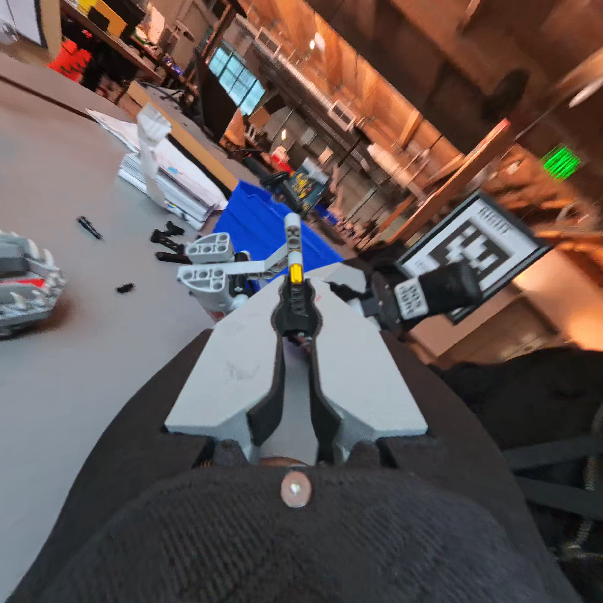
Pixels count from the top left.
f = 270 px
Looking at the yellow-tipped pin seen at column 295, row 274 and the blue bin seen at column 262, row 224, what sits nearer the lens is the yellow-tipped pin.
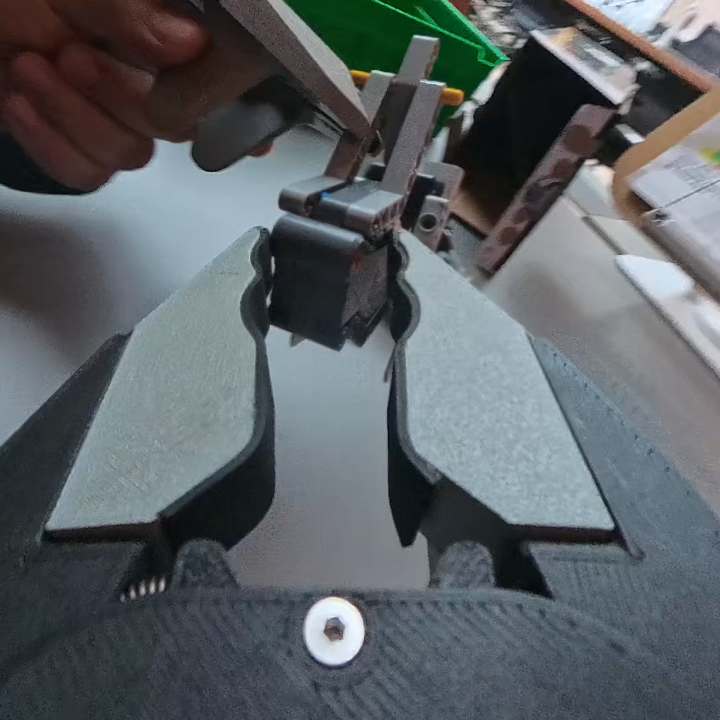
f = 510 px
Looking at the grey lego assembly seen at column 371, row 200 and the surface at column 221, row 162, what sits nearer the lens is the grey lego assembly seen at column 371, row 200.
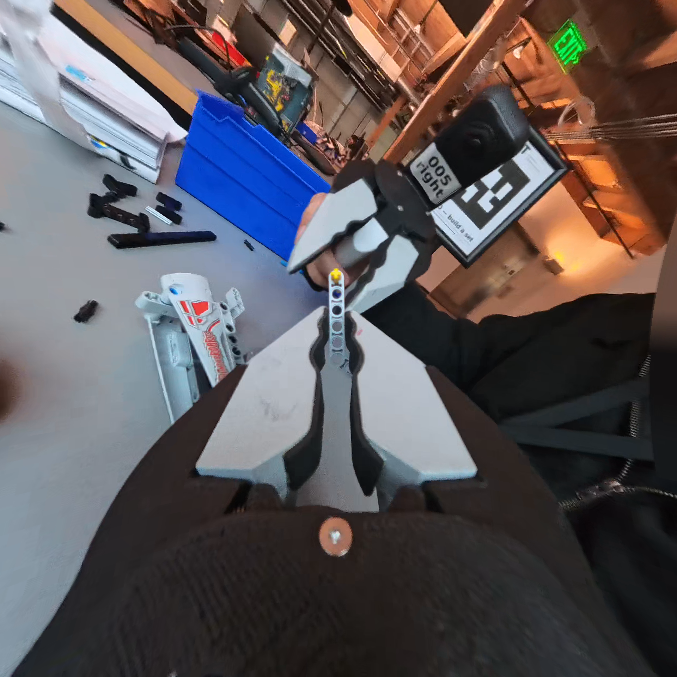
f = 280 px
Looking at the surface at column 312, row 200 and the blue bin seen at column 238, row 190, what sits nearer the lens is the surface at column 312, row 200.
